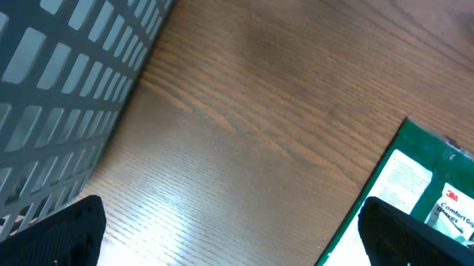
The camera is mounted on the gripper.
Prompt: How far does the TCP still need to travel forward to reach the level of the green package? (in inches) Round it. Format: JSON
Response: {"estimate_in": 7}

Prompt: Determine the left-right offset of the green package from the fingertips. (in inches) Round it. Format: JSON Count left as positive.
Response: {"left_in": -9}

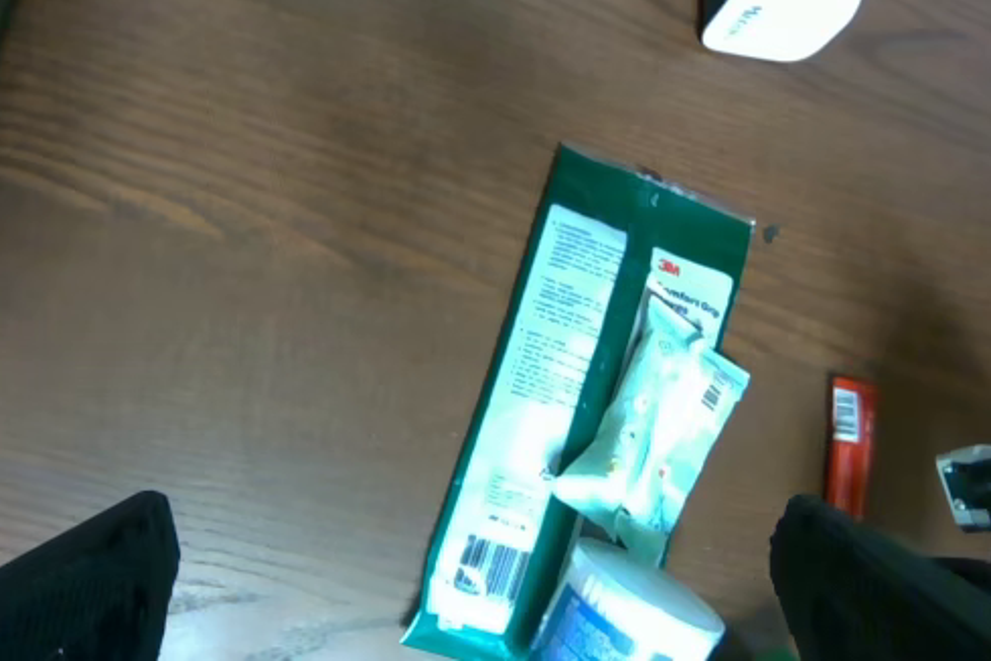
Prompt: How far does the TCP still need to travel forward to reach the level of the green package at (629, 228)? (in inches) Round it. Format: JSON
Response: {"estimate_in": 12}

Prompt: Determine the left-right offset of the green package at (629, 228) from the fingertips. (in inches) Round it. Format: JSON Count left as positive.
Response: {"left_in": -4}

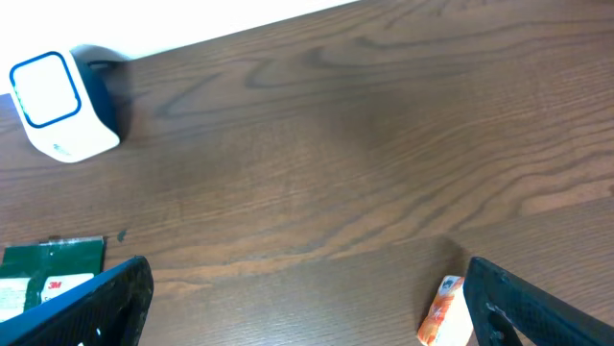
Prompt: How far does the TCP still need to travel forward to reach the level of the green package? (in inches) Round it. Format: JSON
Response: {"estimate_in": 9}

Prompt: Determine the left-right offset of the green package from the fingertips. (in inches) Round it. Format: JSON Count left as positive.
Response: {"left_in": 13}

